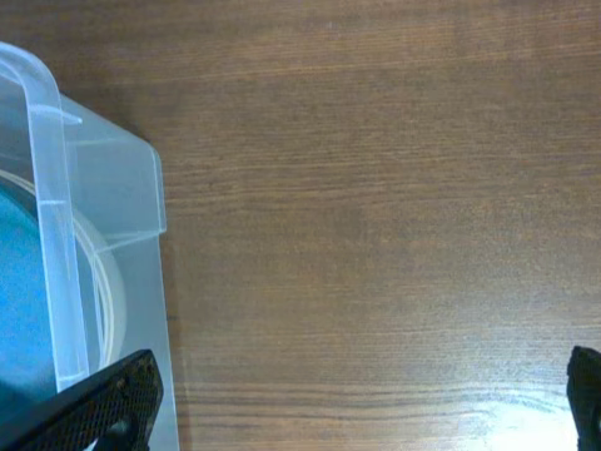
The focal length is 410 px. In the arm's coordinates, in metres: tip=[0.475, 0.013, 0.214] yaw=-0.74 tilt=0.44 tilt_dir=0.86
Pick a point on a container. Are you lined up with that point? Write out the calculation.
Container: at (87, 231)
Going straight down, the gripper lands at: (358, 272)
Error right in the picture ≈ -0.139 m
Error up in the picture ≈ 0.030 m
Picture right, in the arm's axes = (cos(yaw), sin(yaw)) = (cos(-0.74), sin(-0.74)) = (0.738, -0.674)
Picture up, in the arm's axes = (-sin(yaw), cos(yaw)) = (0.674, 0.738)
Move = error right × picture right + error up × picture up = -0.139 × (0.738, -0.674) + 0.030 × (0.674, 0.738) = (-0.082, 0.116) m
Target = tip + move = (0.475, 0.013) + (-0.082, 0.116) = (0.393, 0.129) m
Length of the move = √((-0.082)² + 0.116²) = 0.142 m
Lined up (within 0.02 m)? 0.142 ≥ 0.02, so no
